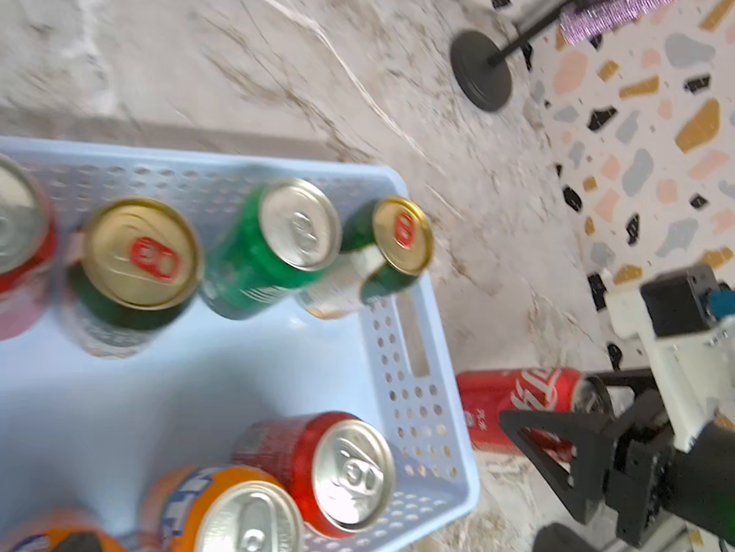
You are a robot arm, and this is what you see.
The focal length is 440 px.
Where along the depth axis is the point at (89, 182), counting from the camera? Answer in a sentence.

From the lens, the point at (89, 182) is about 9.0 in away.

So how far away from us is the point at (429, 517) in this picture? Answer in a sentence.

The distance between the lens and the point at (429, 517) is 12.1 in.

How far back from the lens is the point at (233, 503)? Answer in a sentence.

The z-distance from the camera to the point at (233, 503) is 7.7 in.

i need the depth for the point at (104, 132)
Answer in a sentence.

The distance between the lens and the point at (104, 132) is 12.4 in.

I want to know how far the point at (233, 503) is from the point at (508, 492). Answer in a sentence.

The straight-line distance between the point at (233, 503) and the point at (508, 492) is 14.3 in.

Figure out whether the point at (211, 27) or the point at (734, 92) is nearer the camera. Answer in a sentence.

Between the point at (734, 92) and the point at (211, 27), the one more in the foreground is the point at (211, 27).

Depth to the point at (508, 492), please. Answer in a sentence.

From the look of it, the point at (508, 492) is 18.6 in from the camera.

